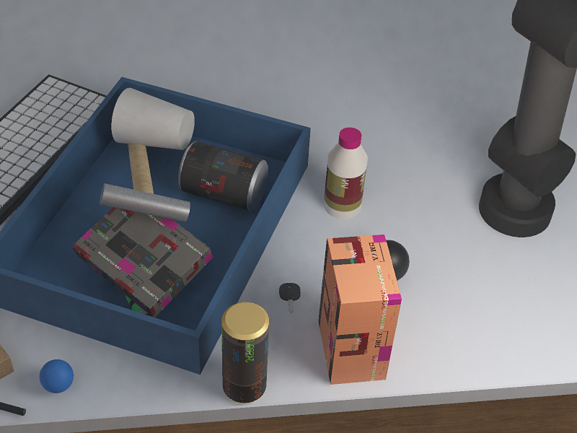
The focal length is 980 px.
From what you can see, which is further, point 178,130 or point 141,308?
point 178,130

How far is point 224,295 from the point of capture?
1.197 m

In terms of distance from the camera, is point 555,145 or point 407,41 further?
point 407,41

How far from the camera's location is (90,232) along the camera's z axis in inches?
49.55

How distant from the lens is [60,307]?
1.196m

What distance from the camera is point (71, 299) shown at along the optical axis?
117.6 centimetres

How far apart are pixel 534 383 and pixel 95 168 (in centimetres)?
68.5

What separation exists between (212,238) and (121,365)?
0.766ft

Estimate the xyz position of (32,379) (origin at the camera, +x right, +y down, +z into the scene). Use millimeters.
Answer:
(-309, 196, 1177)

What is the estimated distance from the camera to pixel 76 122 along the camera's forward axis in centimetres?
147.4

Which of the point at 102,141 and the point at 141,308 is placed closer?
the point at 141,308

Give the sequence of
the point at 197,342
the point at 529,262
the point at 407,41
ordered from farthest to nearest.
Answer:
the point at 407,41
the point at 529,262
the point at 197,342

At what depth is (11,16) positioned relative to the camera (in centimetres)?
168.2

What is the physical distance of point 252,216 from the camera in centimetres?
137.3

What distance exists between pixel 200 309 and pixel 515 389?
1.338 ft

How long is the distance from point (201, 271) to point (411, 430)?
886 millimetres

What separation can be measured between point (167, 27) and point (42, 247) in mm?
530

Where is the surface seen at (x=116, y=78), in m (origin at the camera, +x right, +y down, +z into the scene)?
(-0.278, -0.223, 1.577)

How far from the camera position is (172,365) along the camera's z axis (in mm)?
1198

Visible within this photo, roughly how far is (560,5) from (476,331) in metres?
0.419

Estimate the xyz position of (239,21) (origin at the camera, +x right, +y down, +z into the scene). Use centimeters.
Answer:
(-8.6, -34.0, 169.9)

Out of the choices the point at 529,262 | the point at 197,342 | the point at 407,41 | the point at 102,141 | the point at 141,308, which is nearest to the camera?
the point at 197,342

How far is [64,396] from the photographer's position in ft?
3.812
